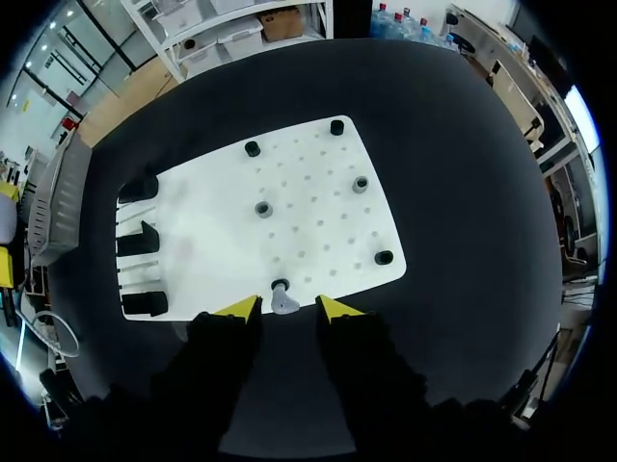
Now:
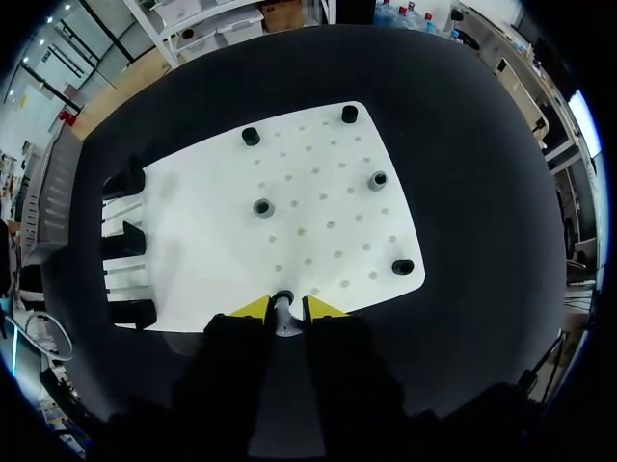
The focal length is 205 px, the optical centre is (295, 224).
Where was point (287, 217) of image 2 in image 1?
[284, 216]
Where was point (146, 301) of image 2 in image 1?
[158, 293]
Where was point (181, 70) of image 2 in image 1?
[187, 85]
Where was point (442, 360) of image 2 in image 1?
[430, 347]
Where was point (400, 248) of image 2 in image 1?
[381, 242]
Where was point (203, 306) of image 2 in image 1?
[211, 296]
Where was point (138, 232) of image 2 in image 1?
[153, 231]
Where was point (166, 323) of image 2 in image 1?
[176, 313]
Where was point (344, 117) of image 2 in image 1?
[332, 130]
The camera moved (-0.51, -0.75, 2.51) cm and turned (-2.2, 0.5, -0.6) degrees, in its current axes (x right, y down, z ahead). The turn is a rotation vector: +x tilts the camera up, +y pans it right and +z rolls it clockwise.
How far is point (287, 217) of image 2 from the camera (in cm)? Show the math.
Same point in image 1: (284, 216)
Lens distortion: small
Without the rotation = (284, 216) rotated by (2.2, -0.5, 0.6) degrees = (282, 208)
Shift in y = 208 - 217 = -9 px, too small to triangulate
Depth ~ 13.6 cm
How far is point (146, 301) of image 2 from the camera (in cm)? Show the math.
Same point in image 1: (158, 293)
Lens distortion: too large to triangulate
Depth ~ 12.3 cm
